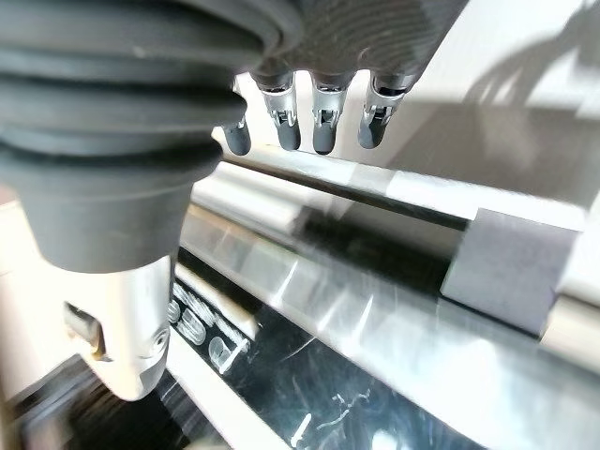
The distance from the camera to pixel column 531, row 385 minus the distance to pixel column 64, row 214 comes out to 4.4cm.
Pixel column 136, row 80 sits 5.4cm from the camera.
When pixel column 320, row 59 and pixel column 522, row 78 are compared by distance to the camera, the closer is pixel column 320, row 59.
Pixel column 440, row 358 lies at roughly 12.6cm from the camera.
